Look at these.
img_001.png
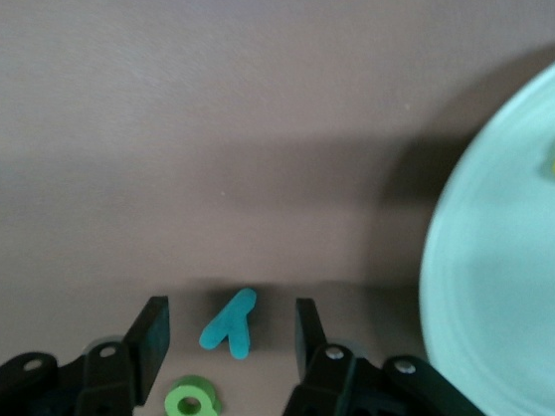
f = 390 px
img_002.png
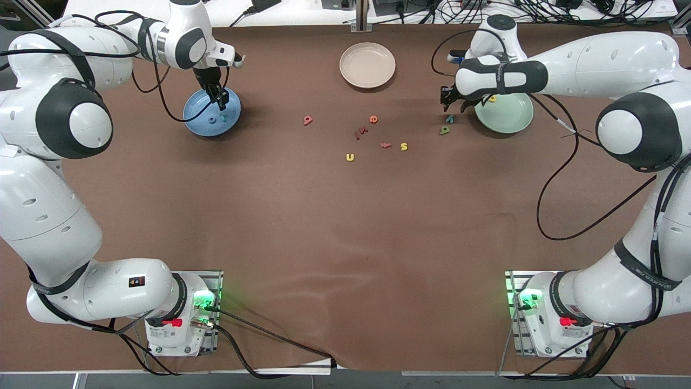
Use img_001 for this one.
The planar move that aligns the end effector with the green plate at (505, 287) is 117 millimetres to the right and 13 millimetres up.
